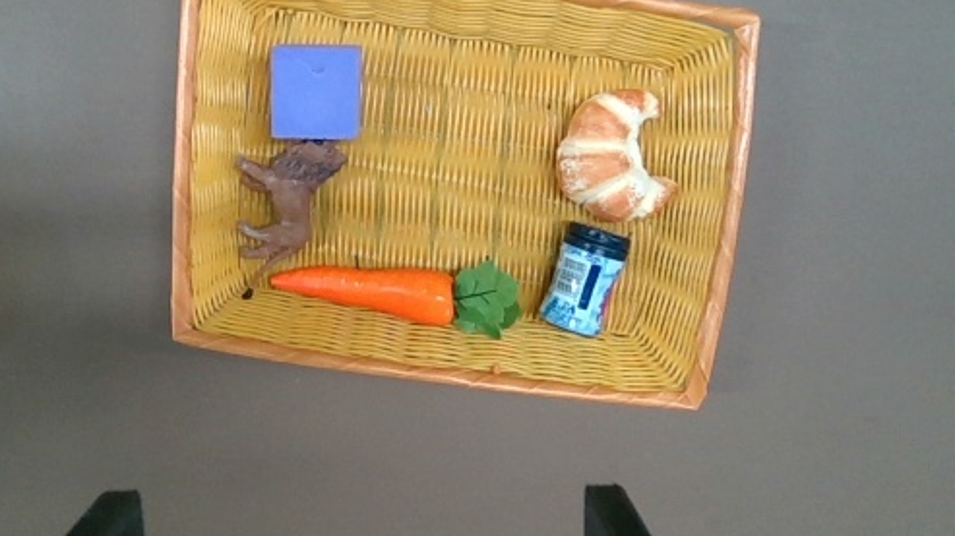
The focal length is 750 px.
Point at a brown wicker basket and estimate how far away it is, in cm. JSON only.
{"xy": [483, 62], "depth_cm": 56.9}
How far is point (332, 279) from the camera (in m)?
0.577
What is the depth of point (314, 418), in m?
0.611
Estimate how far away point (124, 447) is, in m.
0.616
